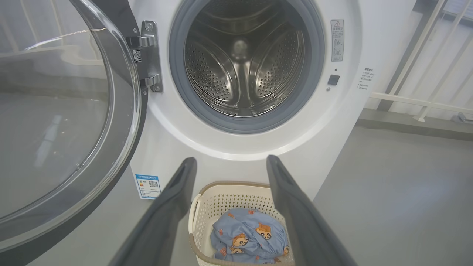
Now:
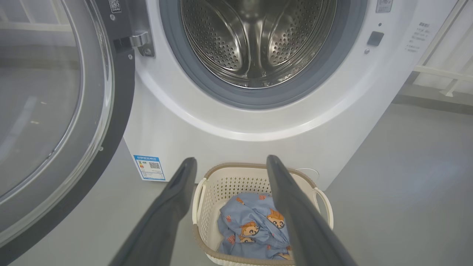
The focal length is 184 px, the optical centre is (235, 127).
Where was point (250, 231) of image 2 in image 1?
[240, 242]
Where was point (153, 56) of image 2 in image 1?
[161, 91]
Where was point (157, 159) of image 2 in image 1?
[156, 177]
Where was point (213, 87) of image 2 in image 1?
[209, 116]
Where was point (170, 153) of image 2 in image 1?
[168, 172]
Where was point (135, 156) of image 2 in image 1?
[136, 176]
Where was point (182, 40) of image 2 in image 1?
[185, 80]
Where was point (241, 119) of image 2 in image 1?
[232, 142]
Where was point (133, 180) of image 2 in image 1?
[131, 199]
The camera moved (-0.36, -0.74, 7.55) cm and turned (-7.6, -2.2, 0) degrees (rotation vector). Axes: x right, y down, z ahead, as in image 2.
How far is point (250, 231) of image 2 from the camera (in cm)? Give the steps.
Same point in image 1: (240, 242)
Lens distortion: small
Without the rotation = (240, 242) rotated by (7.6, 2.2, 0) degrees = (247, 211)
Disparity in y = 211 − 231 = -20 px
Pixels from centre = 211 − 127 = 84 px
Depth = (focal length × move down − pixels from centre × move ahead) / disparity = (184 × (-0.74) − 84 × 7.55) / (-20) = (-136.16 − 634.2) / (-20) = -770.36 / (-20) = 38.5 cm
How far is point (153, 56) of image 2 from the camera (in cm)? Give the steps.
Same point in image 1: (161, 91)
Lens distortion: small
Without the rotation = (161, 91) rotated by (7.6, 2.2, 0) degrees = (167, 66)
Disparity in x = 167 − 153 = 14 px
Pixels from centre = 167 − 235 = -68 px
Depth = (focal length × move right − pixels from centre × move ahead) / disparity = (184 × (-0.36) − (-68) × 7.55) / 14 = (-66.24 − (-513.4)) / 14 = 447.16 / 14 = 31.9 cm
